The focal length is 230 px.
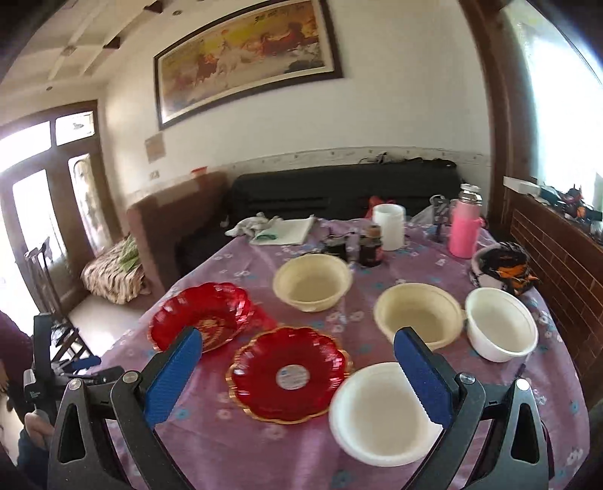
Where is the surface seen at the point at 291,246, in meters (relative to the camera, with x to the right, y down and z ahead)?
(-0.020, -0.042, 0.698)

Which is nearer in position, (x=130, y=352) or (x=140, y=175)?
(x=130, y=352)

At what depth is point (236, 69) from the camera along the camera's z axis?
4.836ft

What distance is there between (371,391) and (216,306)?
1.143ft

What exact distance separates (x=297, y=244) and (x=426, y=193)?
1190 millimetres

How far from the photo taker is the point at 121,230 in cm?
273.2

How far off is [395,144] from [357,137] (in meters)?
0.303

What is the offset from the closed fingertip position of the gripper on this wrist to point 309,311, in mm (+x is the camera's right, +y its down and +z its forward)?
(20, 56, 282)

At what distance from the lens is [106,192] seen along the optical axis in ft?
7.866

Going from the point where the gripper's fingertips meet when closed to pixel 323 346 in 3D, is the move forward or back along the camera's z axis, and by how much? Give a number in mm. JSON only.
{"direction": "forward", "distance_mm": 194}

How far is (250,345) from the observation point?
33.5 centimetres

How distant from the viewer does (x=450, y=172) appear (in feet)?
4.262

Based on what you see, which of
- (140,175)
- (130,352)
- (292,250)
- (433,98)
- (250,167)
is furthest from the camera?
(140,175)

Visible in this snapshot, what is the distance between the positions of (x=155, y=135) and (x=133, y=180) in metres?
0.755

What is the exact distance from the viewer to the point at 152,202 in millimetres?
1250

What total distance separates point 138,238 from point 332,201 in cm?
136.4

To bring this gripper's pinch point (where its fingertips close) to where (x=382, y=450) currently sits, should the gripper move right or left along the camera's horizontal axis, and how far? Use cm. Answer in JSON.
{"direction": "right", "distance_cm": 9.4}

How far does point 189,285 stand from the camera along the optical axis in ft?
1.776

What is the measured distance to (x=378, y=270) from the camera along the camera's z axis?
0.515 meters

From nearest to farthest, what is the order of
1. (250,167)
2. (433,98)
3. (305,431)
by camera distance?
(305,431) < (433,98) < (250,167)

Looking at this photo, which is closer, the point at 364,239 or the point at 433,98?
the point at 364,239

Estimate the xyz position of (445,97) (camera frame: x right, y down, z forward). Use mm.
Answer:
(1147, -1266, 1180)

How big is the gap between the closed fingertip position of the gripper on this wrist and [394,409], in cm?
21.1

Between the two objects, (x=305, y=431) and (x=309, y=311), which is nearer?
(x=305, y=431)

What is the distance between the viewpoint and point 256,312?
43.1 cm

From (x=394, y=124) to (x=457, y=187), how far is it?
669 millimetres

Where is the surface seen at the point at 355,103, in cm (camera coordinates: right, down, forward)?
(44.7, -120.3, 144.2)
